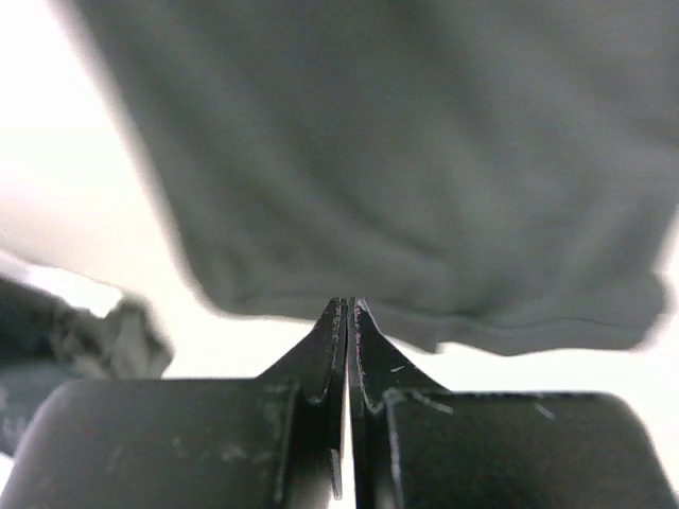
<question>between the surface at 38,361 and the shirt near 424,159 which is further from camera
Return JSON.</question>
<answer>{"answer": "surface at 38,361"}</answer>
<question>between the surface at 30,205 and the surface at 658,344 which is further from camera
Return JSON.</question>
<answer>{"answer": "surface at 30,205"}</answer>
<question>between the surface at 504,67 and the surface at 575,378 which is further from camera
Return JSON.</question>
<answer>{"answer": "surface at 575,378"}</answer>
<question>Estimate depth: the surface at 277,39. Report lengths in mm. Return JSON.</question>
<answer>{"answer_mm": 129}</answer>
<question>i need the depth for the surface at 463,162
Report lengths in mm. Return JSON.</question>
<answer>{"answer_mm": 144}</answer>
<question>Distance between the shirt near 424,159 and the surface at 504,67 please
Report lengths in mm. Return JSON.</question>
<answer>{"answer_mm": 39}</answer>
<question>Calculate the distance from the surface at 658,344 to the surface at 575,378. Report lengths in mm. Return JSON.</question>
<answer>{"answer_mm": 45}</answer>
